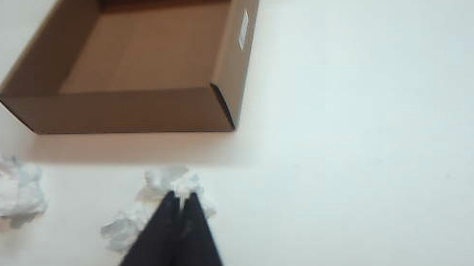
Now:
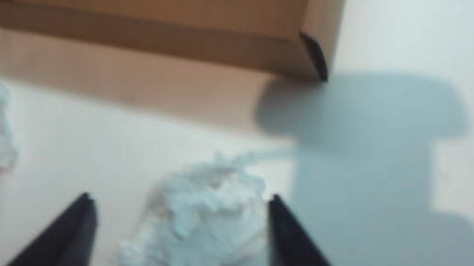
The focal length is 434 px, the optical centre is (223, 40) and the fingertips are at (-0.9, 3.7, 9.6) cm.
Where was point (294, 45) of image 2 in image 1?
[208, 92]
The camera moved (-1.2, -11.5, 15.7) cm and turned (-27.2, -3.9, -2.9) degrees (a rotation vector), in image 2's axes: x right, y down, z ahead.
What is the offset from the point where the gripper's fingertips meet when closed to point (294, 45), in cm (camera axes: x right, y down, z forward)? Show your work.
Match in image 1: (208, 92)
Lens distortion: small
With the camera's turn undone = (208, 92) rotated by (27.2, 3.9, 2.9) degrees = (241, -121)
Shift in y = -121 - 45 = -166 px
Pixels from centre = -121 - 40 = -161 px
Depth = (focal length · move down - pixels from centre · move ahead) / shift = (434 · (-11.5) - (-161) · 15.7) / (-166) = (-4991 - (-2527.7)) / (-166) = -2463.3 / (-166) = 14.8 cm
Right of the camera = (x - centre x) · depth / focal length = (294 - 223) · 14.8 / 434 = 2.4 cm
Down from the camera = (y - centre y) · depth / focal length = (45 - 40) · 14.8 / 434 = 0.2 cm
Offset = (right, down, depth) - fingertips = (2.4, 0.2, 14.8) - (-0.9, 3.7, 9.6) = (3.3, -3.5, 5.2) cm
Between the fingers? no
